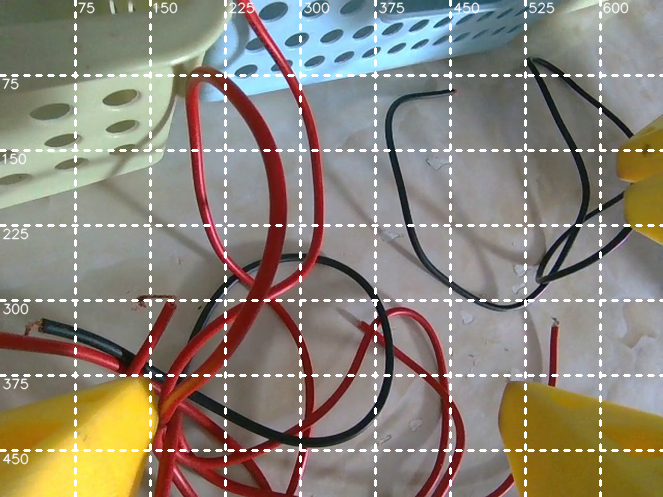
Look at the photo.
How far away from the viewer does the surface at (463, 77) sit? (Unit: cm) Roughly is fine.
roughly 23 cm
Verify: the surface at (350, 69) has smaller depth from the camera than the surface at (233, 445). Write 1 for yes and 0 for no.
0
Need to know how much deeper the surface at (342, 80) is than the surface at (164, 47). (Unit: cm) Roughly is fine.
roughly 12 cm
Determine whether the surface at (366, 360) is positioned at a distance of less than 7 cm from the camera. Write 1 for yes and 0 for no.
0
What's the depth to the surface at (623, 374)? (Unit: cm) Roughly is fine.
roughly 23 cm
